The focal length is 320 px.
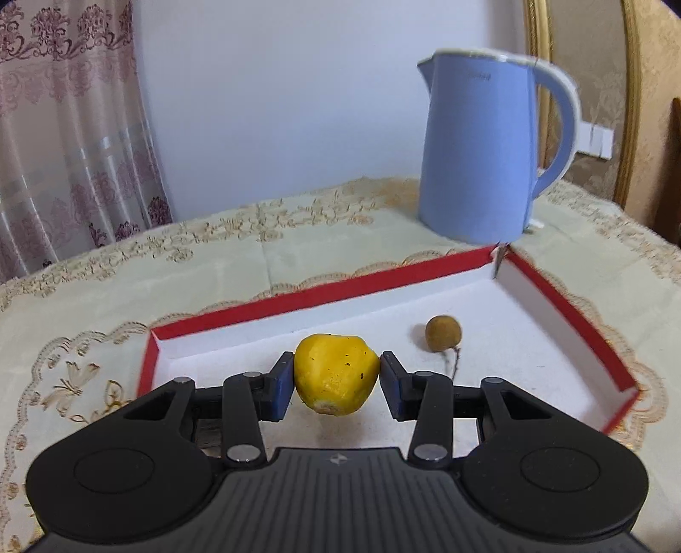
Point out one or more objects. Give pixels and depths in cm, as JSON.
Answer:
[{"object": "red box", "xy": [566, 306], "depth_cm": 20.6}, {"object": "yellow fruit", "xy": [336, 372], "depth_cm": 12.5}]

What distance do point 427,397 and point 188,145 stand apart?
3.829 ft

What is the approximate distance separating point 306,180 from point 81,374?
90.8cm

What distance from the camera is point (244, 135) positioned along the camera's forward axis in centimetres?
93.4

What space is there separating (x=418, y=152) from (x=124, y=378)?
0.933 meters

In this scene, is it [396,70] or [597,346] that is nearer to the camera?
[597,346]

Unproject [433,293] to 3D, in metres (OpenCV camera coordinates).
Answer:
(0.085, 0.010, 0.273)

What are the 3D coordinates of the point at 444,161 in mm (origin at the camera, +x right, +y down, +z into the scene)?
(123, -140, 334)

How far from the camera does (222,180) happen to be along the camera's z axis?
1040mm

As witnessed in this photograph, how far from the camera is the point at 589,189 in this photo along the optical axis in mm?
695

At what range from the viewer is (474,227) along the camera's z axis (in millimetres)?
352

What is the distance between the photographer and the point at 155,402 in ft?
0.252

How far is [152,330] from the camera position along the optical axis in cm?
21.6

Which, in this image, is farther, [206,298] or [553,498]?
[206,298]

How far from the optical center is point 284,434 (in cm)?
17.8

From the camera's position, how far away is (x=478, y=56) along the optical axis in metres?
0.247

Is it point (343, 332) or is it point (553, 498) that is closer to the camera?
point (553, 498)

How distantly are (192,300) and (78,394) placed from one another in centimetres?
15.3
